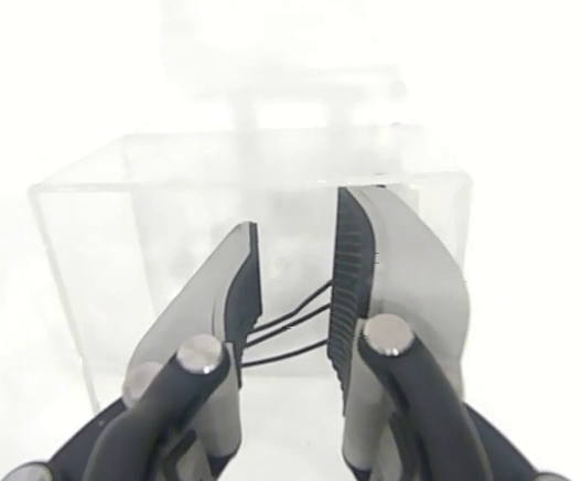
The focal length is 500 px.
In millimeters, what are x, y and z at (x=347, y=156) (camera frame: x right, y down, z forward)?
(16, -24, 136)

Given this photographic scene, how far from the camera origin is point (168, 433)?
75 millimetres

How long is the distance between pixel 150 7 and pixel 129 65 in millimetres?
16

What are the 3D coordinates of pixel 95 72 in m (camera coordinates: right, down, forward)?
(-0.054, -0.047, 0.133)

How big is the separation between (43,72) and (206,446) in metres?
0.110

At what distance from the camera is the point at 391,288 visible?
9.5 cm

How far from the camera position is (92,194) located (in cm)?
14.9

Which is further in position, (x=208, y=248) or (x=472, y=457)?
(x=208, y=248)

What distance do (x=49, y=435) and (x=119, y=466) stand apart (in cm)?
15.2

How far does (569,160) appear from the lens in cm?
13.2

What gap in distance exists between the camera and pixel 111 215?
15.2 centimetres

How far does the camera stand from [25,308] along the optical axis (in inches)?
6.69

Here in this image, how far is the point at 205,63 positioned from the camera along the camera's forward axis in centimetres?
12.9

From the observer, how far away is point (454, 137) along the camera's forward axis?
132 mm

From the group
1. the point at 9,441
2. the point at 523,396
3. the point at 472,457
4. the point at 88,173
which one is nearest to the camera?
the point at 472,457

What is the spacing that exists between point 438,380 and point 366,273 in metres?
0.027

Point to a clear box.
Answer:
[92,252]

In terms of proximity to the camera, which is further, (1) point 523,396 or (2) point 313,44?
(1) point 523,396
